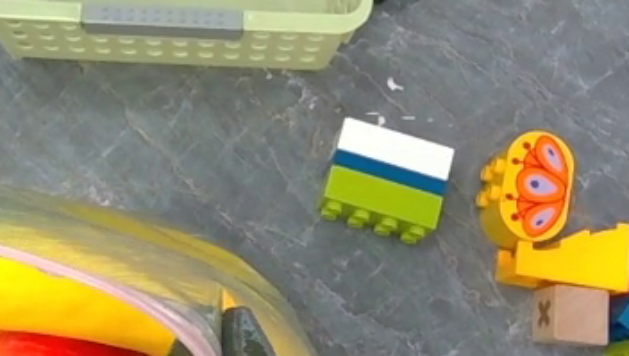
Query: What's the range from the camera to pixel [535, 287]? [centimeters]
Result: 45.7 centimeters, roughly.
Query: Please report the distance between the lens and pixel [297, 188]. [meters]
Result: Looks like 0.456 meters.
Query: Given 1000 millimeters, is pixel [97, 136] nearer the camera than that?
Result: Yes
